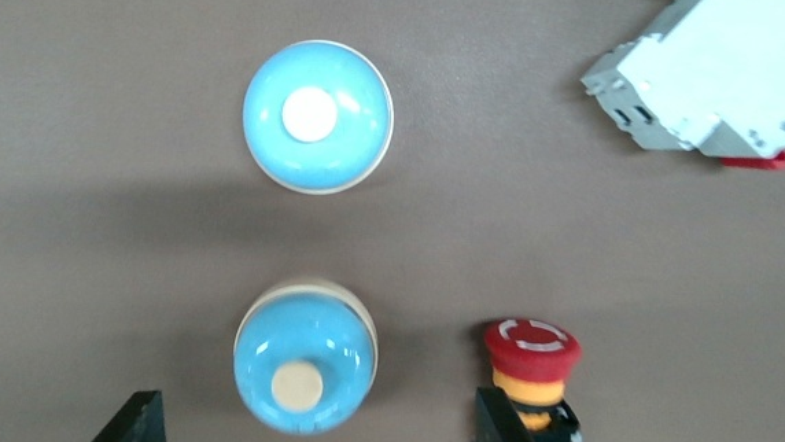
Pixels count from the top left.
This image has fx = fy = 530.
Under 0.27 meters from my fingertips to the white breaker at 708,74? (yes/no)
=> Yes.
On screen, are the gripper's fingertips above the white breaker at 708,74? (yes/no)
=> No.
